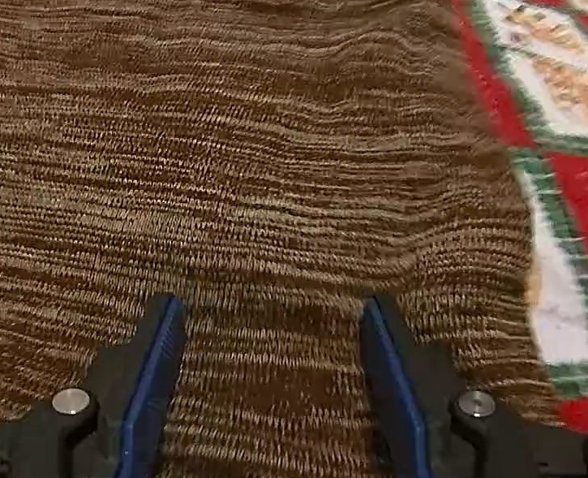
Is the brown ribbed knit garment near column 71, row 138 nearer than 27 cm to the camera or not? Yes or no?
yes

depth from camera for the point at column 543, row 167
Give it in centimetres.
17.5 cm

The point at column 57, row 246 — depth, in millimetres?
126 mm

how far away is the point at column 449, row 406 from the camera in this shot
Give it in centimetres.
8.0 cm

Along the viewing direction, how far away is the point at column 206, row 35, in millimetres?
187 mm

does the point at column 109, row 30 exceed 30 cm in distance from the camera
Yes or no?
no

